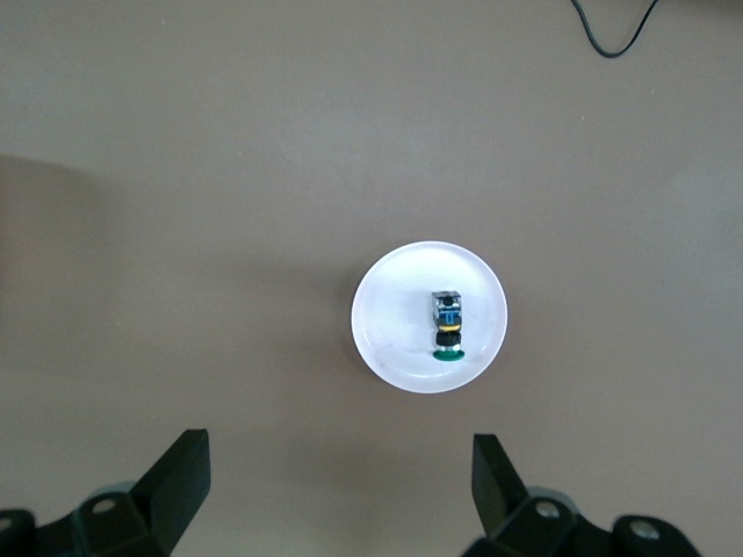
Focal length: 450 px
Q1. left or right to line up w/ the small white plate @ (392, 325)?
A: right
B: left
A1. A: right

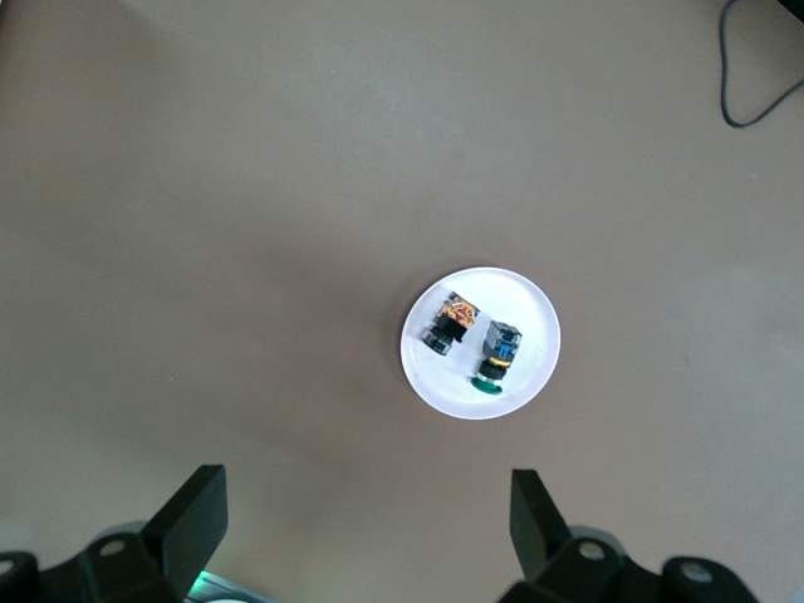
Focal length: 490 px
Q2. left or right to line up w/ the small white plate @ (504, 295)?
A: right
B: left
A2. A: right

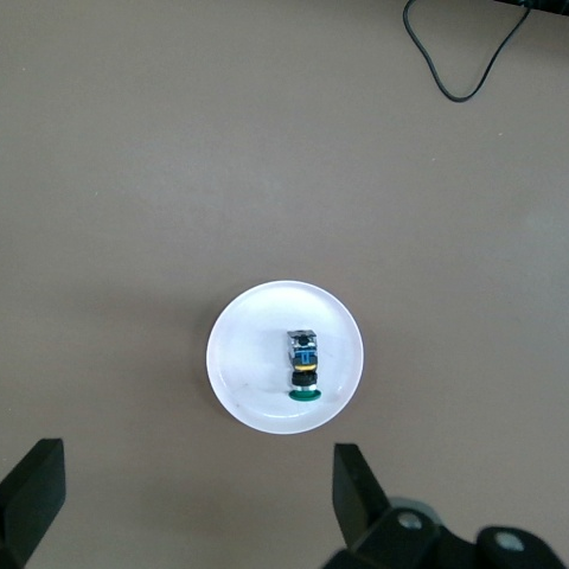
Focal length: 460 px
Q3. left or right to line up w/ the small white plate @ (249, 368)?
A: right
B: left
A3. A: right

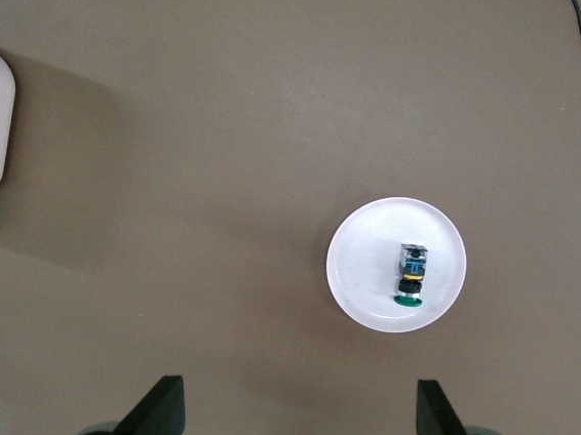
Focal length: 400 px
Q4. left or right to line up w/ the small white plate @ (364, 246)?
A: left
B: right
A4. B: right

